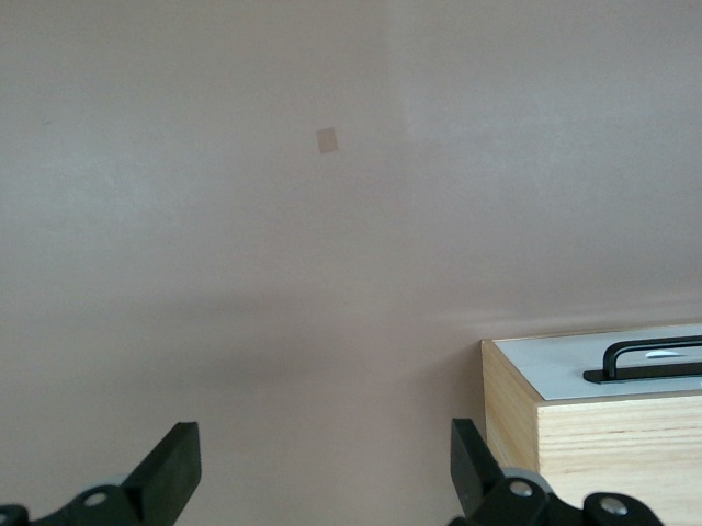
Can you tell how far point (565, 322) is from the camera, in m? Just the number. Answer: 0.562
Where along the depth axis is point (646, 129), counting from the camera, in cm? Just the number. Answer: 52.6
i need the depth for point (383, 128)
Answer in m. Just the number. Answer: 0.542
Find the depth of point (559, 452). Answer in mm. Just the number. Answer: 367
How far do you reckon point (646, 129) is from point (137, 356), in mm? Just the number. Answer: 739
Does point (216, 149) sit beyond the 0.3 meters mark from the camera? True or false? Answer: True
